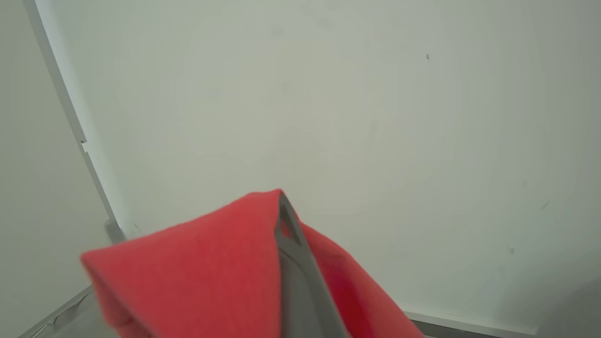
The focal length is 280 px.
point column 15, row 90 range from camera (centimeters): 61.1
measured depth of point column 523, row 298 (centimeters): 49.8
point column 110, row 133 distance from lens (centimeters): 82.0
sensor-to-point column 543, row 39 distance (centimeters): 38.4
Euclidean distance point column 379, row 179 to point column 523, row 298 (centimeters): 33.1
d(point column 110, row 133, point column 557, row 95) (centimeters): 101.7
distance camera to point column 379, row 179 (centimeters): 53.4
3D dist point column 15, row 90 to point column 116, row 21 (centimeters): 29.7
